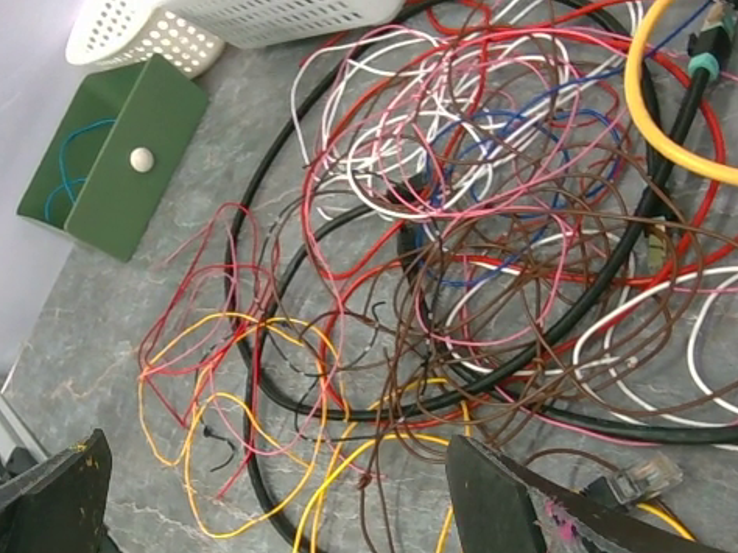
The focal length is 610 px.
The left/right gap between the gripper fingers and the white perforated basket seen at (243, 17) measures 3 centimeters to the left.
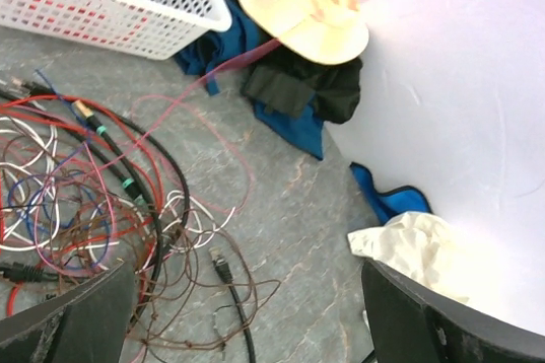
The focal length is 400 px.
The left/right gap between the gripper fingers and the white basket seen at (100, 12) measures 15 centimeters to the left.
